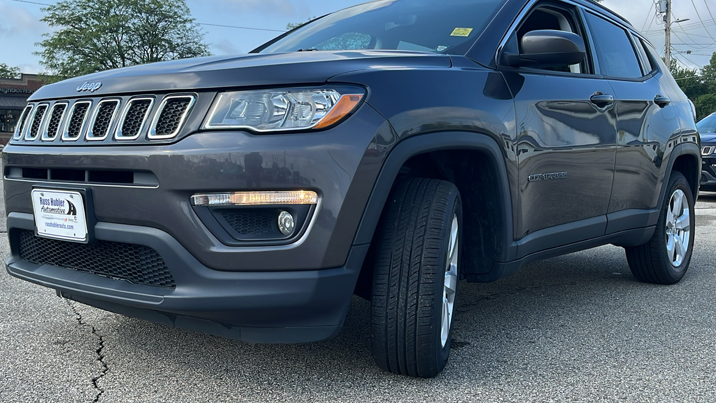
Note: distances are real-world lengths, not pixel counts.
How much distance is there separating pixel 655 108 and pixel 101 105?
10.8ft

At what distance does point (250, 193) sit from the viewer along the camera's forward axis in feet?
7.81

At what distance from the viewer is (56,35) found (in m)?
38.0

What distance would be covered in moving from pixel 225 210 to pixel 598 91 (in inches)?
91.6

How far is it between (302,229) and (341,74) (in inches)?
21.2

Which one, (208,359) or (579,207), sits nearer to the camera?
(208,359)

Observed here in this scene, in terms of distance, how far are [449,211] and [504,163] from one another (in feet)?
1.51

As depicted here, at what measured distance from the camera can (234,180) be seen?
2.36 m

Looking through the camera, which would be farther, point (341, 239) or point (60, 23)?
point (60, 23)

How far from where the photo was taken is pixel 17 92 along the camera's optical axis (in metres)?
51.6

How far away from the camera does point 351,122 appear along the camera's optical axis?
242cm

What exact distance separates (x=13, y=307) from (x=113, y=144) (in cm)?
176

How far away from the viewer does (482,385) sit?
9.14 ft

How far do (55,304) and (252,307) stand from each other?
199cm

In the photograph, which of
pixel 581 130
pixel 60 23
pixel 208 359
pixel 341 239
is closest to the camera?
pixel 341 239

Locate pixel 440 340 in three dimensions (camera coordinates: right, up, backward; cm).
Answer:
(31, -53, -280)

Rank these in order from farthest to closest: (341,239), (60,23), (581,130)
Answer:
(60,23) → (581,130) → (341,239)

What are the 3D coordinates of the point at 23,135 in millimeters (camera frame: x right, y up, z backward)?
(-1406, 277, -3068)

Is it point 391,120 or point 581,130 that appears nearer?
point 391,120

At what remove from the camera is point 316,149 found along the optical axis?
2.36 meters

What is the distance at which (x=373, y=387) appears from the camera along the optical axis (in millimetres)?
2728

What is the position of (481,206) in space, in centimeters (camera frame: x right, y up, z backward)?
(53, -2, -313)

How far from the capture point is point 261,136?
237 cm
